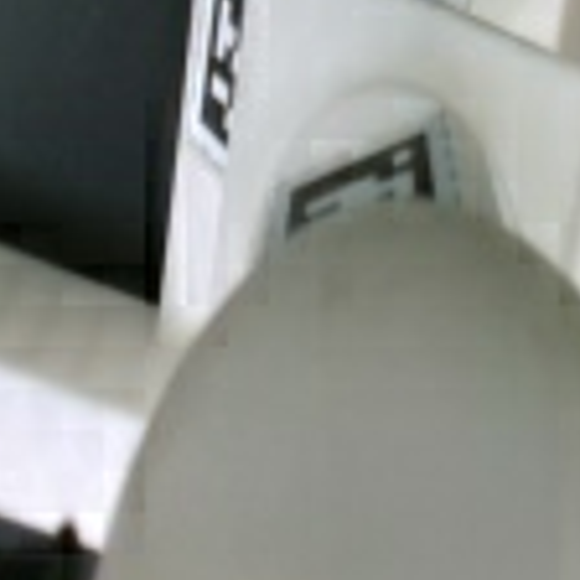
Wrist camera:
the camera and the point at column 520, row 132 less than 60mm apart?
[A] Yes
[B] No
B
Order the point at column 282, row 80 and the point at column 106, row 339 by distance to the camera: which is closest?
[A] the point at column 106, row 339
[B] the point at column 282, row 80
B
What's the camera-distance offset of the point at column 64, row 282 beyond the point at column 396, row 209?
[A] 71mm
[B] 245mm
[C] 132mm
C
If I'm looking through this camera, how far away is the point at column 442, row 422?
[A] 112mm
[B] 62mm
[C] 34mm
B
Check: the point at column 230, row 427 nearer than 120mm to camera?
[A] Yes
[B] No
A
I'd like to know the distance between the point at column 396, row 209 and the point at column 282, row 80.
[A] 247mm
[B] 56mm
[C] 118mm
[D] 27mm
B
